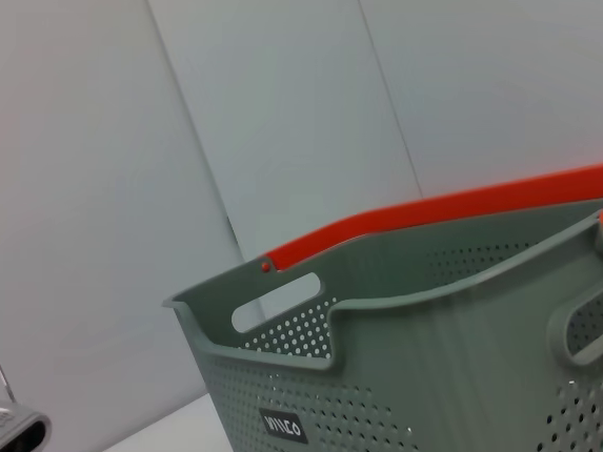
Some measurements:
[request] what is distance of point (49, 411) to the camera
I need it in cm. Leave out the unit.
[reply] 85.3
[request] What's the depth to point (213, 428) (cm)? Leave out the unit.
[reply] 79.1
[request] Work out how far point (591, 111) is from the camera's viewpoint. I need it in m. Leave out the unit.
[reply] 0.472
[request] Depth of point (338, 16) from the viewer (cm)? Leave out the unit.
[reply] 65.6
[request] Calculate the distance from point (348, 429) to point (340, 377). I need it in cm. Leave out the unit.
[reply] 3.7
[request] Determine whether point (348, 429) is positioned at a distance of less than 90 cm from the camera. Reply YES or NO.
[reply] YES
